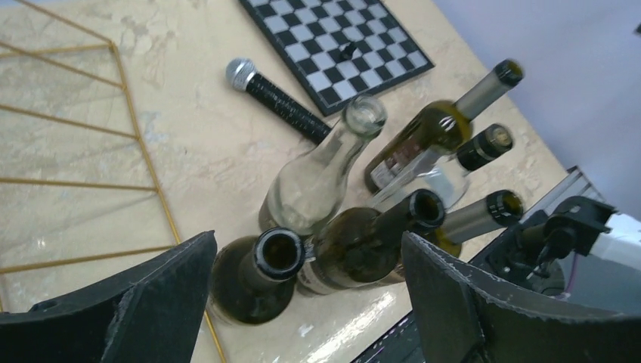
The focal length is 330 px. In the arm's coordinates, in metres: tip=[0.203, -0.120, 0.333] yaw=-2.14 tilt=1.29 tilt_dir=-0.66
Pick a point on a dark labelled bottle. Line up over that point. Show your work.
Dark labelled bottle: pixel (354, 245)
Where the gripper would land: (289, 255)
Offset right in the image ≈ 0.077 m
Offset up in the image ≈ 0.032 m
Image right, in the arm's axes = (cos(yaw), sin(yaw)) = (cos(-2.14), sin(-2.14)) = (-0.539, -0.842)
Image up, in the arm's axes = (-sin(yaw), cos(yaw)) = (0.842, -0.539)
Move = offset right × image right + offset up × image up = 0.077 × (-0.539, -0.842) + 0.032 × (0.842, -0.539) = (-0.015, -0.082) m
Target = tip + move = (0.203, -0.120) + (-0.015, -0.082) = (0.188, -0.202) m
Distance to move = √((-0.015)² + (-0.082)²) = 0.083 m
Lined up to begin with (within 0.02 m)? 0.083 ≥ 0.02, so no
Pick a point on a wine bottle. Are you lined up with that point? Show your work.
Wine bottle: pixel (439, 128)
Where the gripper would land: (289, 255)
Offset right in the image ≈ 0.195 m
Offset up in the image ≈ 0.185 m
Image right, in the arm's axes = (cos(yaw), sin(yaw)) = (cos(-2.14), sin(-2.14)) = (-0.539, -0.842)
Image up, in the arm's axes = (-sin(yaw), cos(yaw)) = (0.842, -0.539)
Move = offset right × image right + offset up × image up = 0.195 × (-0.539, -0.842) + 0.185 × (0.842, -0.539) = (0.051, -0.264) m
Target = tip + move = (0.203, -0.120) + (0.051, -0.264) = (0.254, -0.384) m
Distance to move = √(0.051² + (-0.264)²) = 0.269 m
Lined up (within 0.02 m)? 0.269 ≥ 0.02, so no
